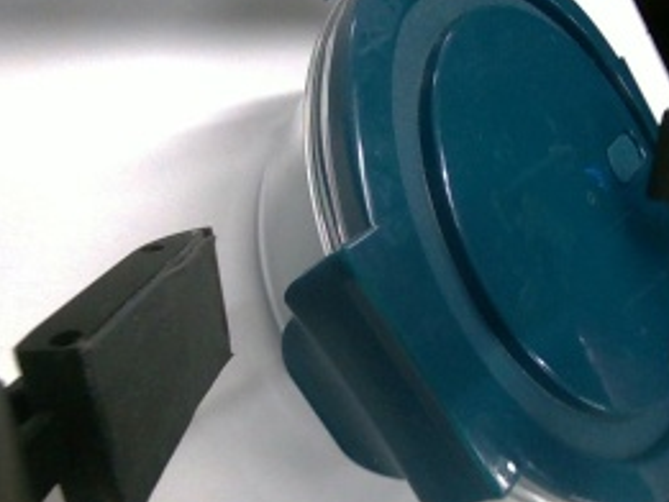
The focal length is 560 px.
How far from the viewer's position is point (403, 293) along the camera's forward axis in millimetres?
91

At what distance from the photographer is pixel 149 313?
7.9 centimetres

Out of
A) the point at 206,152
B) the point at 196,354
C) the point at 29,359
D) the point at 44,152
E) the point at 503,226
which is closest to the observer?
the point at 29,359

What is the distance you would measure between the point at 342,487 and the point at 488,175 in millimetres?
92

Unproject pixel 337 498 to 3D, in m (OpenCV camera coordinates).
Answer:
(0.001, 0.066, 0.147)

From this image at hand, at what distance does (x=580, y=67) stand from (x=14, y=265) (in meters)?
0.151

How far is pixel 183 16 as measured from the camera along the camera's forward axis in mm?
170

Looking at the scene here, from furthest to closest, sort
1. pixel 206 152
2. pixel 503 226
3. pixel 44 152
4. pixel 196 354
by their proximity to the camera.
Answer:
pixel 206 152, pixel 44 152, pixel 503 226, pixel 196 354

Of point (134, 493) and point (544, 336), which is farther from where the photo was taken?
point (544, 336)

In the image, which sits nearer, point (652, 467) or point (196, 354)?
point (196, 354)

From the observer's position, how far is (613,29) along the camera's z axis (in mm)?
371

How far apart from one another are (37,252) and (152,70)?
5.9 cm

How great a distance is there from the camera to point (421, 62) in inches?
4.65

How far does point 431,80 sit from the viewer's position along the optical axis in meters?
0.115

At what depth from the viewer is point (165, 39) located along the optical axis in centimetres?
16.4

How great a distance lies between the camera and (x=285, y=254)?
154 millimetres

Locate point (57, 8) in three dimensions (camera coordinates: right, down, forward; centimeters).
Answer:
(-6.7, -5.9, 14.9)

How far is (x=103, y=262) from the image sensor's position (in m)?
0.135

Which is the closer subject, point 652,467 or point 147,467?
point 147,467

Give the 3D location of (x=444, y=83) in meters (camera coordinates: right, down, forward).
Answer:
(0.024, -0.035, 0.117)

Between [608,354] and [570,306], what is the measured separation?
0.053 feet

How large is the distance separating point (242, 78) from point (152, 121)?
0.034 meters

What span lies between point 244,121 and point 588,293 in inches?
4.26
